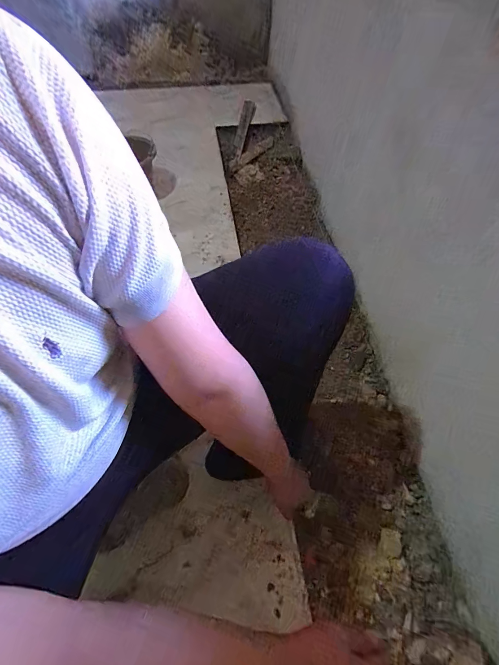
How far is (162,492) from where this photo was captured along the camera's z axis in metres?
0.716

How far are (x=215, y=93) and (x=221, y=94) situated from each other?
2.00 inches

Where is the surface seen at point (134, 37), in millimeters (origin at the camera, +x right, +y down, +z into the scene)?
(-596, -1535, 1705)

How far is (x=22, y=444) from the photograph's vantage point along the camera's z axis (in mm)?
270

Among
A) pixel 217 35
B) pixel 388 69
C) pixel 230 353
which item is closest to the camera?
pixel 230 353

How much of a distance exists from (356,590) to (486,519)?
1.024 ft

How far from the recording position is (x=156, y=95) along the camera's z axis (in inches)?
72.93

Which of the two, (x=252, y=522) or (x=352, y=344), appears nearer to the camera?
(x=252, y=522)

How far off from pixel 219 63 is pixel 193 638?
2.437 m

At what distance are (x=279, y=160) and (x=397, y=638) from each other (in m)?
1.701

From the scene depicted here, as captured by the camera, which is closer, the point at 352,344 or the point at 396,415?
the point at 396,415

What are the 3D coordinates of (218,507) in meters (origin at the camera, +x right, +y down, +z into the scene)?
(-0.068, 0.384, 0.720)

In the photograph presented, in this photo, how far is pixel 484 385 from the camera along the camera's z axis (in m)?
0.748

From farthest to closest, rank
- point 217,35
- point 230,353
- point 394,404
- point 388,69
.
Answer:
point 217,35, point 388,69, point 394,404, point 230,353

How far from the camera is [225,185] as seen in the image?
1.412m

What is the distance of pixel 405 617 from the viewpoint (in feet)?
2.156

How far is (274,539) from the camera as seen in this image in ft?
2.273

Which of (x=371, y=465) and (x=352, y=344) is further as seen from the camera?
(x=352, y=344)

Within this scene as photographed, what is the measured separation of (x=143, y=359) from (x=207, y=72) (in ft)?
7.303

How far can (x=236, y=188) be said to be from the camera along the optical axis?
55.88 inches

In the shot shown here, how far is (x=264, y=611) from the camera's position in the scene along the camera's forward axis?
628 millimetres

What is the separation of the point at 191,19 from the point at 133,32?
1.017 ft

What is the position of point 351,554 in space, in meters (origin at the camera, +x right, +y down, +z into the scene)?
(0.219, 0.479, 0.707)
